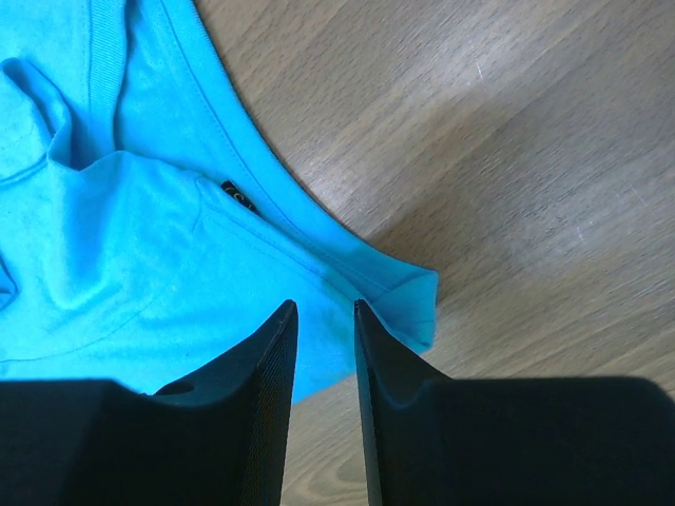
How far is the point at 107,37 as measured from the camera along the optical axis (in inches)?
6.37

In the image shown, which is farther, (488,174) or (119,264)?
(119,264)

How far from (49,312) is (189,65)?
0.158m

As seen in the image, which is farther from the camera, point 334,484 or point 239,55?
point 334,484

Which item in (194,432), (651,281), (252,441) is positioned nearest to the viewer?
(194,432)

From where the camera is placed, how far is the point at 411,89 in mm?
144

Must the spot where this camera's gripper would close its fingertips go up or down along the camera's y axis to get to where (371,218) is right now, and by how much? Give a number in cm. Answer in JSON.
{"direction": "up", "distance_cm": 3.4}

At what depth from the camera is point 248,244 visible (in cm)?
17.6

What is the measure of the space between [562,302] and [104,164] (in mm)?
188

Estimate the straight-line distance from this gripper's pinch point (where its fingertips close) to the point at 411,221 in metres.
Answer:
0.047

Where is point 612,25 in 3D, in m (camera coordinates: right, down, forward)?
(0.082, -0.069, 0.123)

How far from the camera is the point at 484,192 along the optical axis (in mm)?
147

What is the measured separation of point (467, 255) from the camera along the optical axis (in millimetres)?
156

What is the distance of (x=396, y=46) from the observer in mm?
141

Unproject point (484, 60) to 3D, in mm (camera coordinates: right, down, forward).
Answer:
(47, -64, 135)

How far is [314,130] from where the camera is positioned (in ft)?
0.516

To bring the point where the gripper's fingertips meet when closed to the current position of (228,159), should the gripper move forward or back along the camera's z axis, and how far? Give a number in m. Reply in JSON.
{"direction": "forward", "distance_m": 0.020}

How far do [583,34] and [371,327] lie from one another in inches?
4.35

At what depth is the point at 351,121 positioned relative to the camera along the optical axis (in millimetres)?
153

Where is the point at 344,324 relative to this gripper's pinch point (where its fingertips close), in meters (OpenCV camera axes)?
(0.008, 0.010, 0.027)

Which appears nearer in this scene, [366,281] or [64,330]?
[366,281]

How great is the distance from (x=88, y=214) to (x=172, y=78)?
6.9 centimetres

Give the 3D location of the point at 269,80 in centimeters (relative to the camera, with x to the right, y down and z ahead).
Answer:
(-2.7, -6.6, 15.6)

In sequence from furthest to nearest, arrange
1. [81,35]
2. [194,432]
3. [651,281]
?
[81,35], [651,281], [194,432]

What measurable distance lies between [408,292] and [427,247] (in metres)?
0.019

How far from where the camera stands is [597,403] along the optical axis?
0.032 metres
